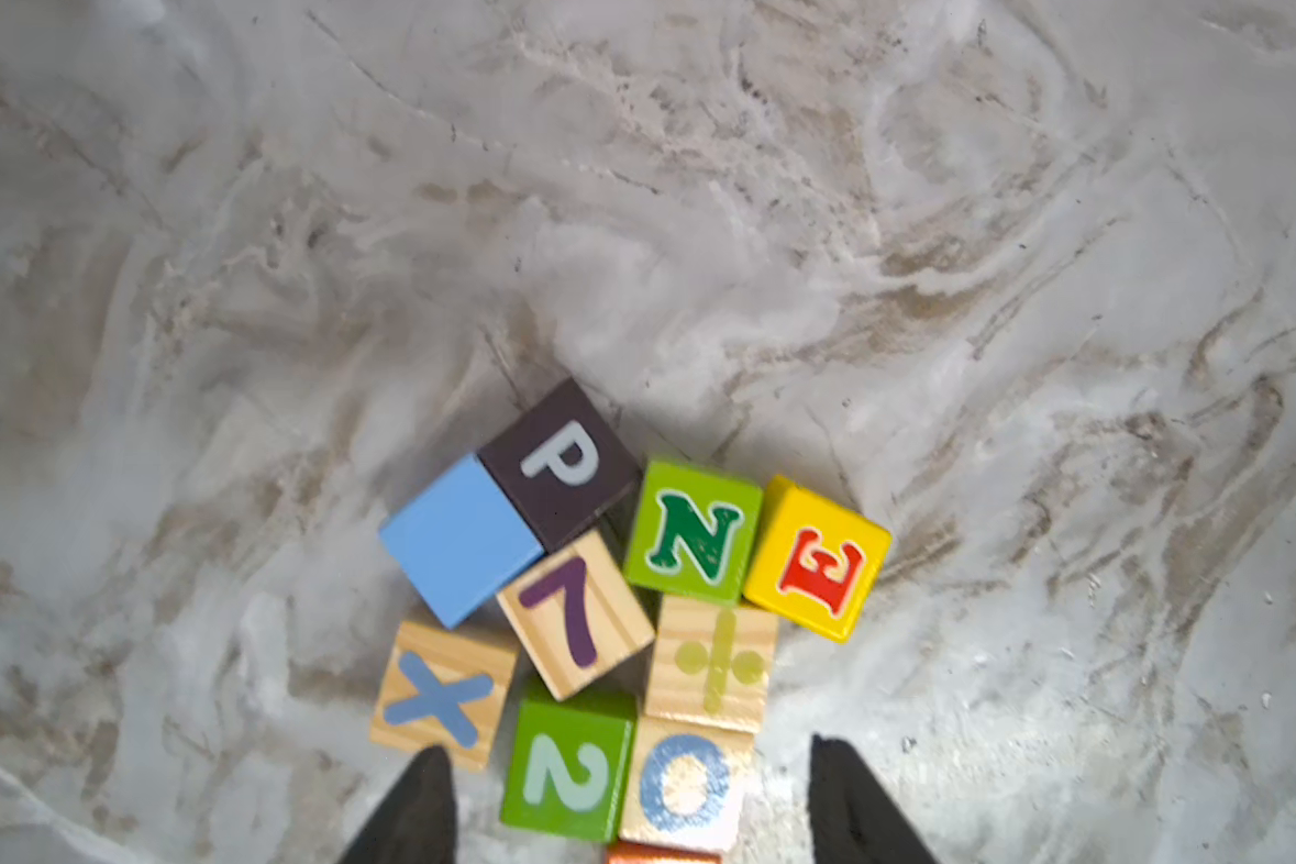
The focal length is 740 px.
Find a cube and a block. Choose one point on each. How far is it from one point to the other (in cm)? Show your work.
Cube: at (568, 772), depth ≈ 18.2 cm
Block: at (458, 539), depth ≈ 18.1 cm
Offset across the image ≈ 6.0 cm
Depth offset = 18.2 - 18.1 = 0.1 cm
Total distance = √(offset across the image² + depth offset²) = √(6.0² + 0.1²) = 6.0 cm
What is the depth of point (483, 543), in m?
0.181
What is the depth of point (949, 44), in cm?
20.0
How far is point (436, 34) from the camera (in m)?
0.193
